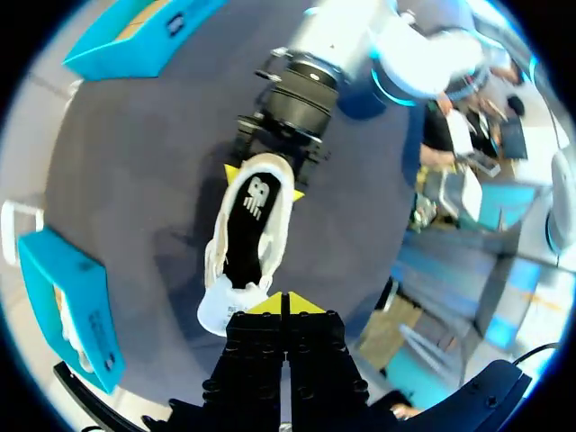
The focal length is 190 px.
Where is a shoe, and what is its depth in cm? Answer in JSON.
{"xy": [245, 251], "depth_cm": 28.4}
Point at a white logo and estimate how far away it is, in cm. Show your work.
Location: (258, 191)
Endpoints: (250, 212), (261, 182)
Apparent size = √((261 − 250)² + (212 − 182)²) = 32 px
Actual size ≈ 4.7 cm
Distance from the camera = focal length × actual size / apparent size = 190 × 4.7 / 32 = 27.9 cm
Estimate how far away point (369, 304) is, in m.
0.409
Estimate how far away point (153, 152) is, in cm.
26.3
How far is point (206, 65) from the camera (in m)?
0.257
